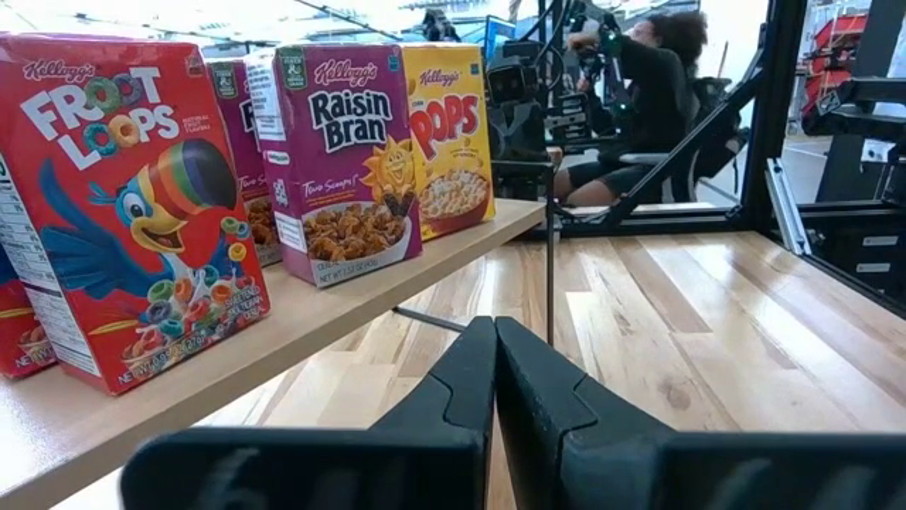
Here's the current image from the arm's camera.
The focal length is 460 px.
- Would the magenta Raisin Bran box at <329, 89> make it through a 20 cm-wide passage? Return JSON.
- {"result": true}
